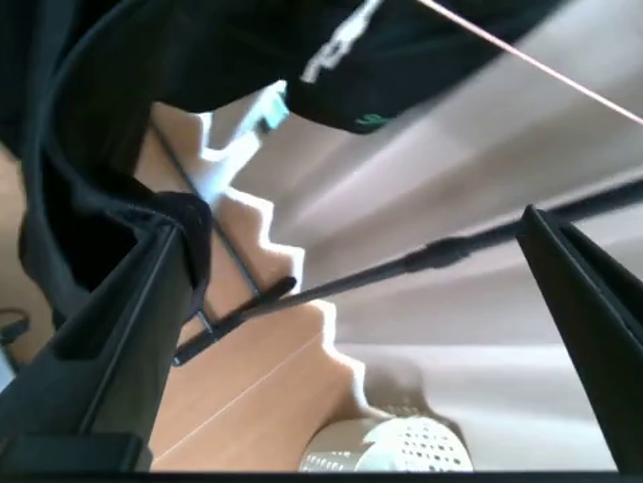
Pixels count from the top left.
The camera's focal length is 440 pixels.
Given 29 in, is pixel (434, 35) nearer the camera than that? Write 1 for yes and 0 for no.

1

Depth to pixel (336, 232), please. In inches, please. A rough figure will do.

45 in

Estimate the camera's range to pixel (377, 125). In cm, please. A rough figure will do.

74 cm

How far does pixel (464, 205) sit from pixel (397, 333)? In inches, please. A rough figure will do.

17 in

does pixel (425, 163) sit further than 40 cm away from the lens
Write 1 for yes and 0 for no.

1

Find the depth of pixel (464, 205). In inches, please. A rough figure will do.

29 in

